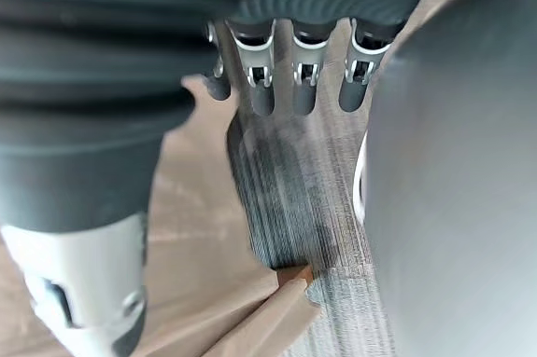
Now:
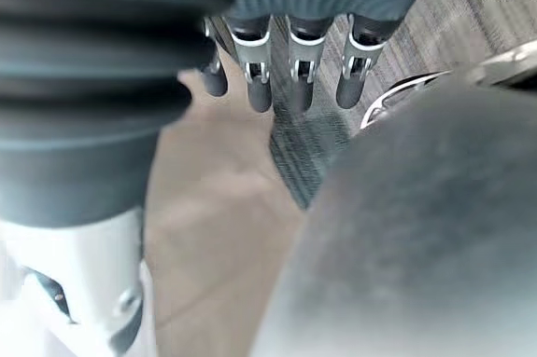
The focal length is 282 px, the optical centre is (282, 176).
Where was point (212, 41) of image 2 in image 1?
on the gripper
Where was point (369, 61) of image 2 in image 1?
on the gripper
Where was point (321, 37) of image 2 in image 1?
on the gripper
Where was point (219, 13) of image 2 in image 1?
on the gripper
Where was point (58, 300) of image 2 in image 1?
on the gripper
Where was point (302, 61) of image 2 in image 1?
on the gripper
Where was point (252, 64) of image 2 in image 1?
on the gripper
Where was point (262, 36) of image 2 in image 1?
on the gripper
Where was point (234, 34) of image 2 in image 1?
on the gripper
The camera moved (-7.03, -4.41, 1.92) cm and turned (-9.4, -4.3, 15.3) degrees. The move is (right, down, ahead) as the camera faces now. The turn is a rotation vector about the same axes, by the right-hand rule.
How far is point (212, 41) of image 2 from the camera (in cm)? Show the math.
In image 1: it moves with the camera, so can't triangulate
Depth: about 6.2 cm
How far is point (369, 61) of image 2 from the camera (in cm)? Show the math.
In image 1: it moves with the camera, so can't triangulate
Depth: about 11.7 cm
